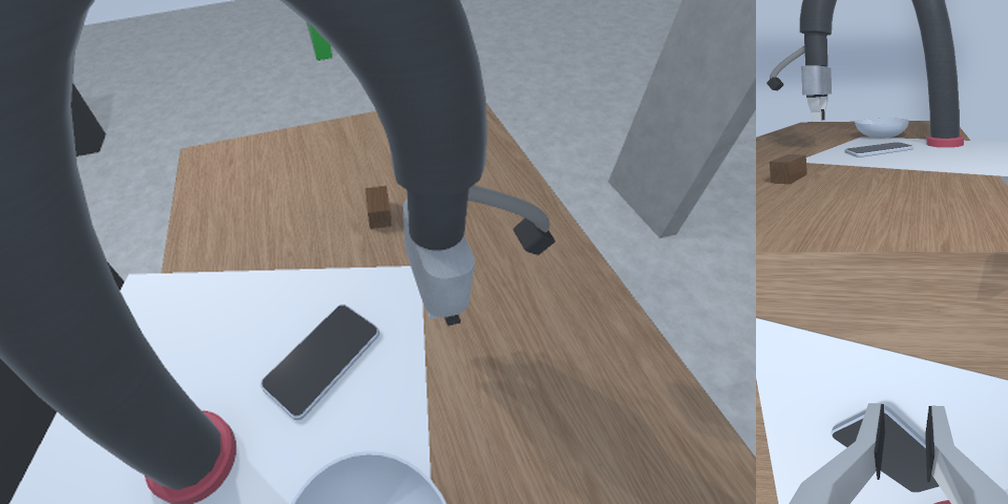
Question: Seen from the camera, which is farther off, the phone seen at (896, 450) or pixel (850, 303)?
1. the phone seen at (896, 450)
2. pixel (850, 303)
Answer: 1.

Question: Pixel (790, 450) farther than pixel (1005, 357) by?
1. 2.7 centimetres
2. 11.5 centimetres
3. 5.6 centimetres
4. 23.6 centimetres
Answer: 2.

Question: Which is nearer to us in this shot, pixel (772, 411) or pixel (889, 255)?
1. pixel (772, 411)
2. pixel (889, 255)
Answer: 2.

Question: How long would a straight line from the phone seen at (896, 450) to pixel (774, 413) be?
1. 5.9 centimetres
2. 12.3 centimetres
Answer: 2.

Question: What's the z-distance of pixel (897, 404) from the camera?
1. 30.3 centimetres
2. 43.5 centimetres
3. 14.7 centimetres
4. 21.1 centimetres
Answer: 4.

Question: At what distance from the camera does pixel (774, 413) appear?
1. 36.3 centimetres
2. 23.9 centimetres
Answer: 2.

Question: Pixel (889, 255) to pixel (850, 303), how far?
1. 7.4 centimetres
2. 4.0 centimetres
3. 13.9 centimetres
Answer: 2.

